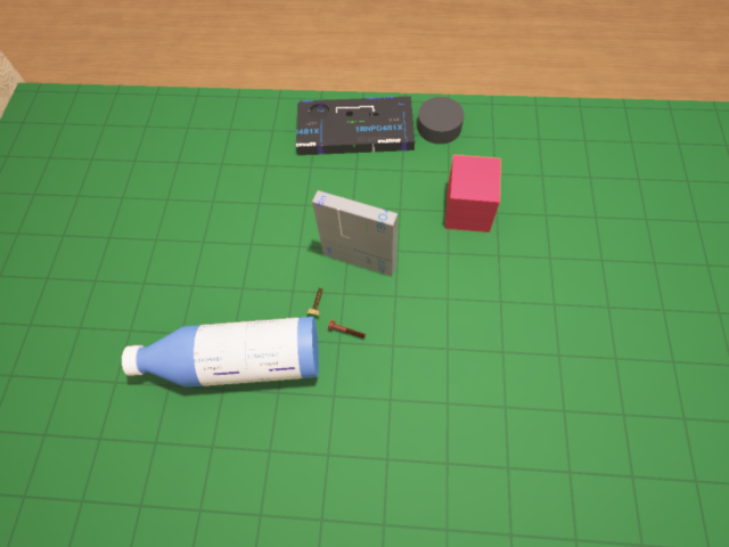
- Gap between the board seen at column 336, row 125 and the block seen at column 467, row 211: 0.07 meters
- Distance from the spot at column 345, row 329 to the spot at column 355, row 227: 0.12 meters
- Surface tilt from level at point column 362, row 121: 1°
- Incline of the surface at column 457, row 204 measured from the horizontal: 89°
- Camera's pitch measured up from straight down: 27°
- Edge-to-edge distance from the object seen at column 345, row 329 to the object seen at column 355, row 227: 0.08 meters
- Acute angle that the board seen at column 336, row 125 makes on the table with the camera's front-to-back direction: 87°
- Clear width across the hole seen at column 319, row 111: 0.03 meters
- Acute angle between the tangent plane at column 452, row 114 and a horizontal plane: 0°
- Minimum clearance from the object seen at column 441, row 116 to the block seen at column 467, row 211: 0.07 meters
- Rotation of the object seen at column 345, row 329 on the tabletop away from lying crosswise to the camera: 19°
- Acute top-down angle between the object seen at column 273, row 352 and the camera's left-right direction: 4°
